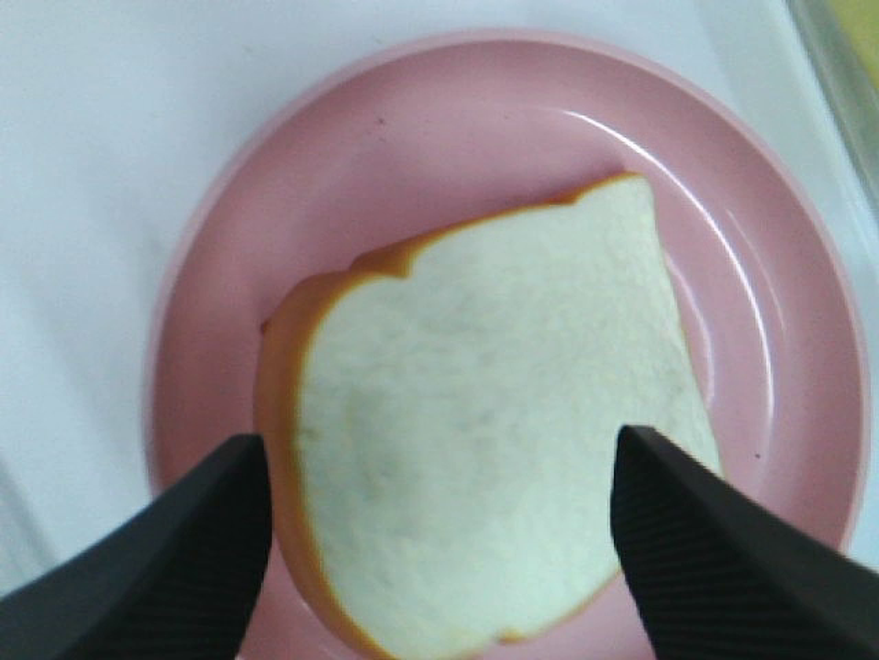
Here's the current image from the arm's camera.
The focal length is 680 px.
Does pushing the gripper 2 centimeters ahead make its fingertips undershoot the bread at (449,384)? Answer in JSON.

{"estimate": true}

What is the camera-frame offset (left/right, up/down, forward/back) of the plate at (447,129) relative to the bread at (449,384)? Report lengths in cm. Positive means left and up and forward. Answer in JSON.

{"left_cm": 0.0, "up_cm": 7.2, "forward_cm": 3.8}

